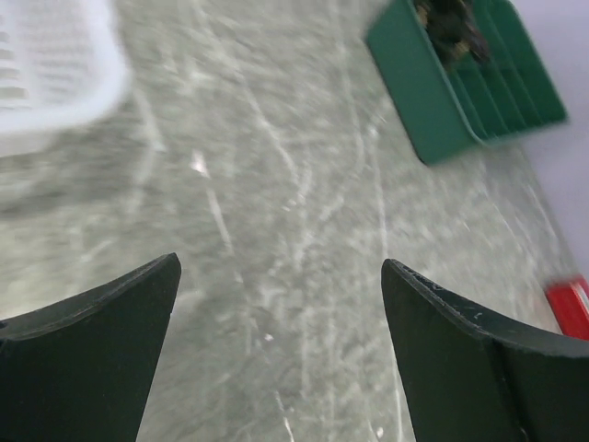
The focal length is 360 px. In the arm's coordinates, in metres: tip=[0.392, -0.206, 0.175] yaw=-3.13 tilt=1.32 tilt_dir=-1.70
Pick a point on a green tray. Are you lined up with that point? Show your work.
Green tray: pixel (471, 106)
Going straight down, the gripper lands at: (185, 315)
Gap right in the image ≈ 0.308 m
Gap up in the image ≈ 0.280 m
Image right, in the arm's axes = (cos(yaw), sin(yaw)) = (cos(-3.13), sin(-3.13)) = (-1.000, -0.012)
Image up, in the arm's axes = (-sin(yaw), cos(yaw)) = (0.012, -1.000)
Move = gap right × image right + gap up × image up = 0.308 × (-1.000, -0.012) + 0.280 × (0.012, -1.000) = (-0.305, -0.284) m
Target = tip + move = (0.392, -0.206) + (-0.305, -0.284) = (0.087, -0.490) m
Distance to move = √((-0.305)² + (-0.284)²) = 0.417 m
Lined up (within 0.02 m)? 0.417 ≥ 0.02, so no
